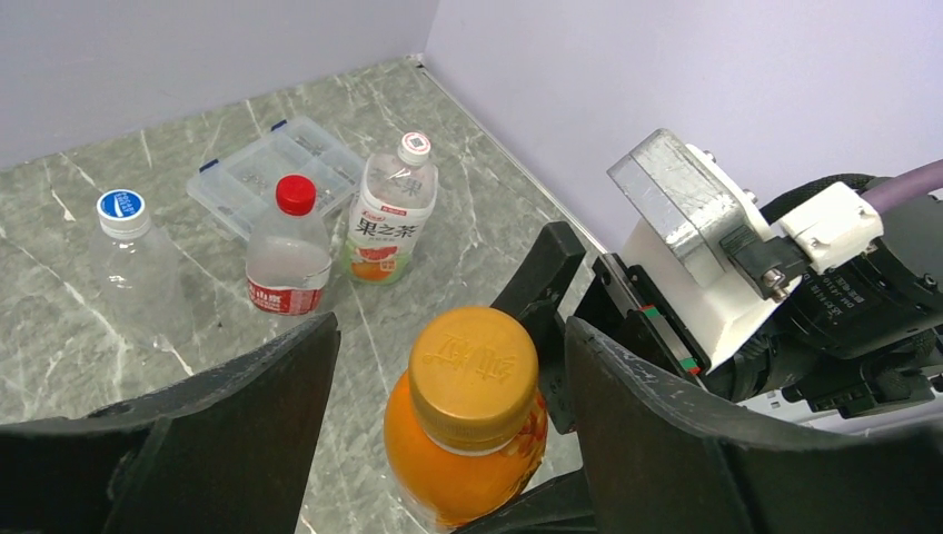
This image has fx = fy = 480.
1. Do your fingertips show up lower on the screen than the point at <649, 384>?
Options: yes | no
no
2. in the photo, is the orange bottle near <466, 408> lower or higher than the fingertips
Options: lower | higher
lower
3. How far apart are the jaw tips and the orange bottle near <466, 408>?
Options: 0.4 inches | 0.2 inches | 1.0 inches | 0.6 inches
1.0 inches
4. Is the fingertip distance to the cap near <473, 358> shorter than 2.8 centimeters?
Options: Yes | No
Yes
